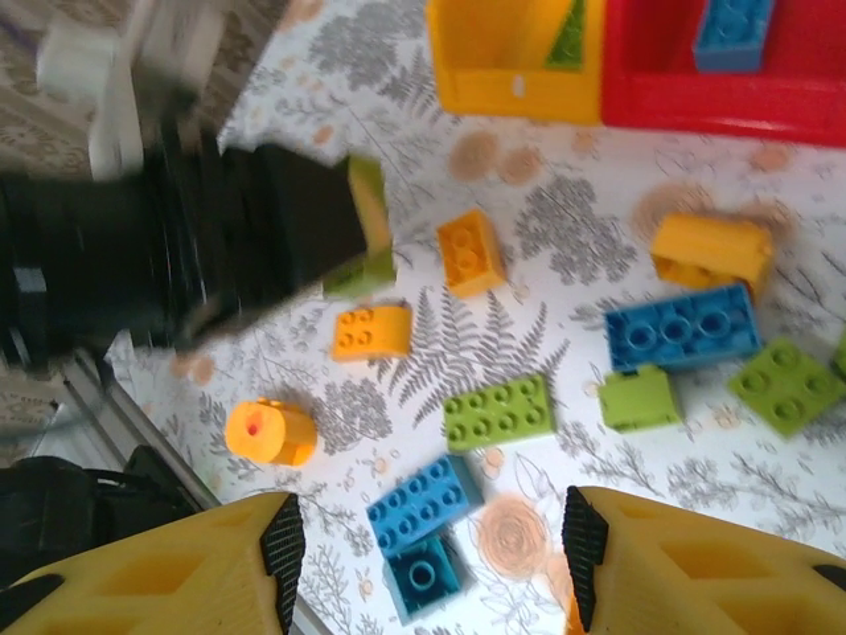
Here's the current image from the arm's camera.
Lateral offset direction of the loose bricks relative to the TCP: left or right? Right.
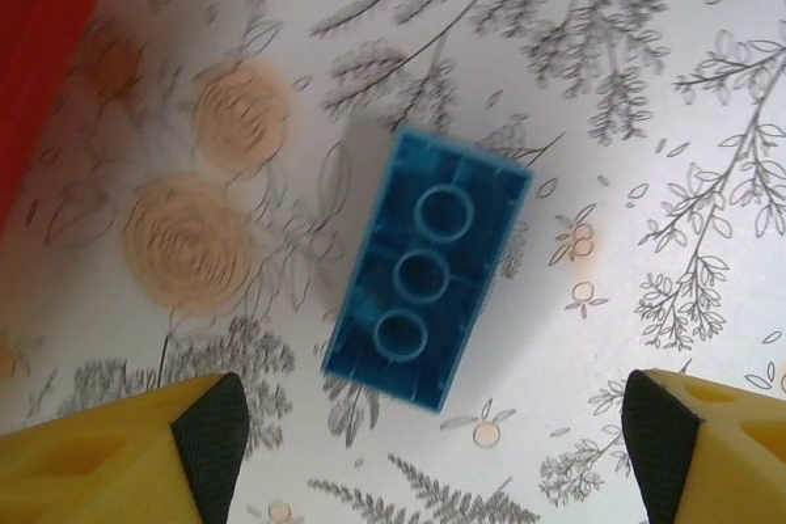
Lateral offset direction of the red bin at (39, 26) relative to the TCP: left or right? Left.
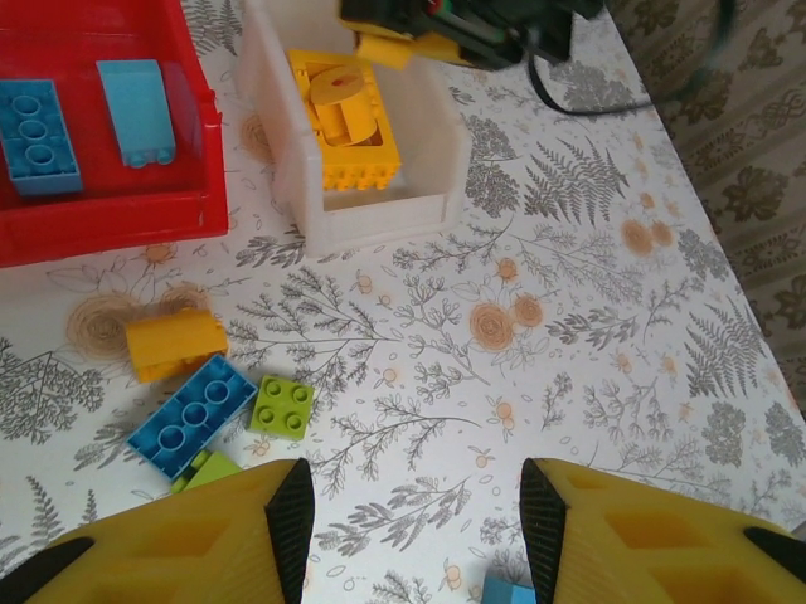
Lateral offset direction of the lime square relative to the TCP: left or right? Left.
